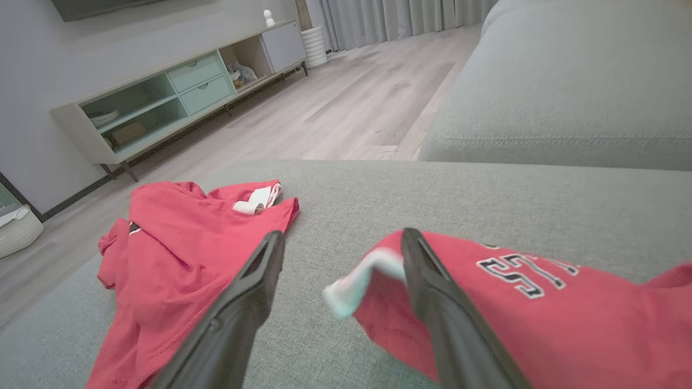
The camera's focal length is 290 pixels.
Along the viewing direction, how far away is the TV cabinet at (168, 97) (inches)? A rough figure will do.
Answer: 73
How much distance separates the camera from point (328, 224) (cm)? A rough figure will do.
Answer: 28
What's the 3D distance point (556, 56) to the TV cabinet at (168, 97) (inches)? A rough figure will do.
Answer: 79
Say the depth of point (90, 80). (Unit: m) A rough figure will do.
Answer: 1.74
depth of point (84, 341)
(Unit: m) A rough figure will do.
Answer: 0.24
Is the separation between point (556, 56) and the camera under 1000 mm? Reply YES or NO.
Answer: YES
